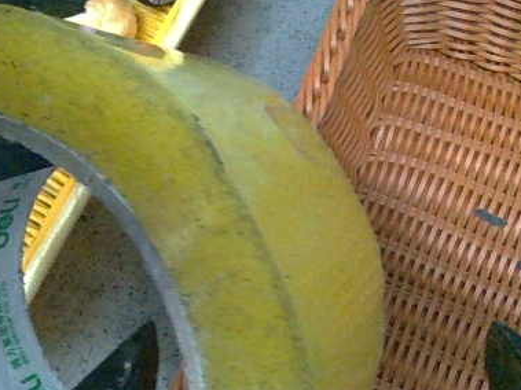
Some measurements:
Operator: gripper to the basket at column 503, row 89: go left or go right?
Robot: In the photo, the basket at column 503, row 89 is found to the right of the gripper.
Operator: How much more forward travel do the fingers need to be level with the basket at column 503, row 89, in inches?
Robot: Moving straight along its axis, the tool tip reaches the level of the basket at column 503, row 89 after 8.4 in.
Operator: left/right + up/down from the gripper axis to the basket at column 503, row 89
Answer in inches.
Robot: To center the basket at column 503, row 89 on the tool axis, the gripper moves 4.7 in to the right and 0.8 in down.
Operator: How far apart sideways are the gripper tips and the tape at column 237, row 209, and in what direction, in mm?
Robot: The side-to-side move that centers the gripper on the tape at column 237, row 209 is 11 mm to the left.
